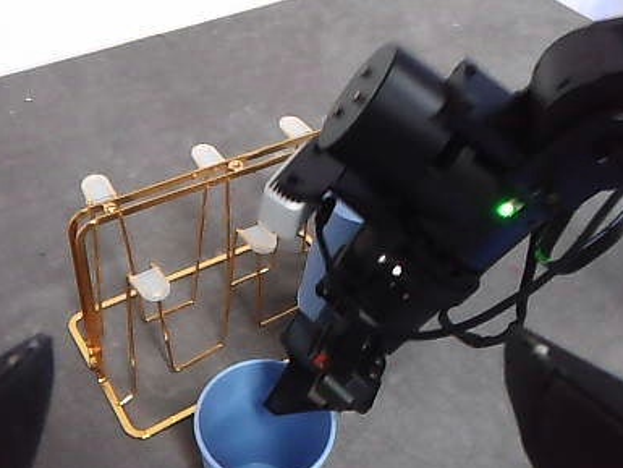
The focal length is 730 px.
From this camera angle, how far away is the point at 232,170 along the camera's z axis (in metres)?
0.48

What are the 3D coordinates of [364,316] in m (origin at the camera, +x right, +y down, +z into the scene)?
(0.028, 0.044, 0.393)

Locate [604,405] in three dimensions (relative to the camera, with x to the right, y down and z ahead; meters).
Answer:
(0.040, 0.023, 0.103)

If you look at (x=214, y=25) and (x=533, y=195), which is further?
(x=214, y=25)

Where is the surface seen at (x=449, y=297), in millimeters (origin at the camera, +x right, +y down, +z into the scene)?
(70, 32, 381)

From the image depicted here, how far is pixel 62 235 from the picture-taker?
2.174 ft

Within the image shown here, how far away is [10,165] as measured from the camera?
0.72 m

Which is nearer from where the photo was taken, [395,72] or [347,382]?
[395,72]

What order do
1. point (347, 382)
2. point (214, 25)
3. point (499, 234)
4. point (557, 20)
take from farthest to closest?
point (557, 20)
point (214, 25)
point (347, 382)
point (499, 234)

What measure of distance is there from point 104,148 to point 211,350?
278 mm

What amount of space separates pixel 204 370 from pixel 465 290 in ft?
0.88

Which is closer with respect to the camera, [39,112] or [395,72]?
[395,72]

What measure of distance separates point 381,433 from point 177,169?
0.34 meters

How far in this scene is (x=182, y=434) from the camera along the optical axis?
54.1 cm

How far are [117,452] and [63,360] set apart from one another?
93 millimetres

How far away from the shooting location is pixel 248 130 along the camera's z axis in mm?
794

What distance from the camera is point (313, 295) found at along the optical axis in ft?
1.68

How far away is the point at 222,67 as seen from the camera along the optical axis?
0.88 metres

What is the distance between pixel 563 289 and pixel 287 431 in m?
0.32

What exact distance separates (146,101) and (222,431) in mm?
456

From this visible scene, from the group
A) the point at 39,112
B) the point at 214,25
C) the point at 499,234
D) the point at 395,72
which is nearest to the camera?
the point at 395,72

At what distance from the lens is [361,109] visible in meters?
0.33

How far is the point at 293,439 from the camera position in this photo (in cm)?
48.3
